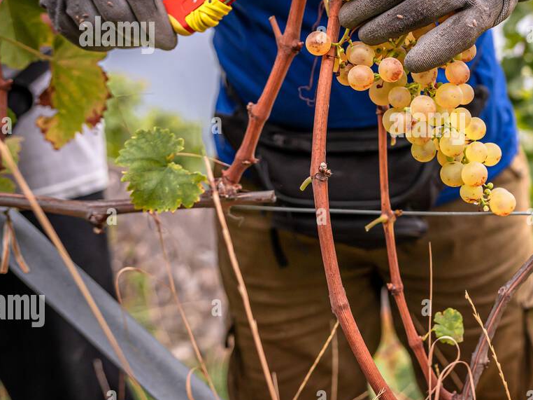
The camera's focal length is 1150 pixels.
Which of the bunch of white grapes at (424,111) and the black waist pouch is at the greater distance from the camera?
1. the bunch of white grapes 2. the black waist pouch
2.
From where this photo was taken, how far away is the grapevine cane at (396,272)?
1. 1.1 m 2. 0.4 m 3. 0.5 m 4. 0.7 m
1.
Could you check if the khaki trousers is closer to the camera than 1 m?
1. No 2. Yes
1.
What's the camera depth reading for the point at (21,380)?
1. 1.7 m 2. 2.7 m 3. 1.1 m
1.
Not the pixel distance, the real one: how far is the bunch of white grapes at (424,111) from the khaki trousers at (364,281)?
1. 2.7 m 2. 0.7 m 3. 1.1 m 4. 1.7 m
2.
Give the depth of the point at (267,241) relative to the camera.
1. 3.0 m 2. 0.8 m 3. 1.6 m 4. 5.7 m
3.
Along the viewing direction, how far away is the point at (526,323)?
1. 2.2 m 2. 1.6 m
2.
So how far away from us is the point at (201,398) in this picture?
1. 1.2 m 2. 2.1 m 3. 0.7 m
1.
